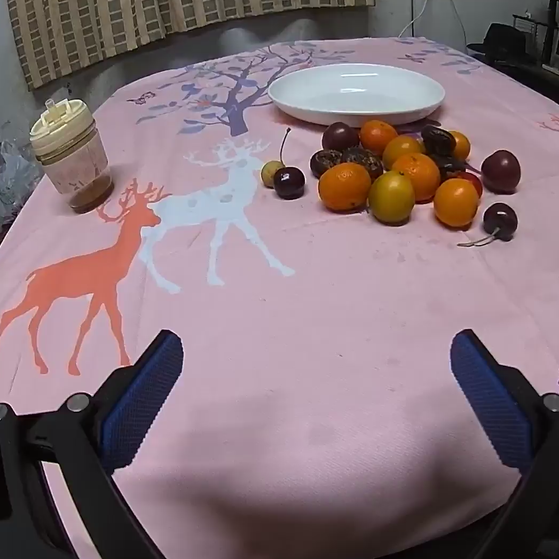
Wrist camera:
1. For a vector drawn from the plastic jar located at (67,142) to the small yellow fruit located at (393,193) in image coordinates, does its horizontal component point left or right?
Right.
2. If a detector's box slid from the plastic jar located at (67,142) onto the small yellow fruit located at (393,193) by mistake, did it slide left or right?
Right.
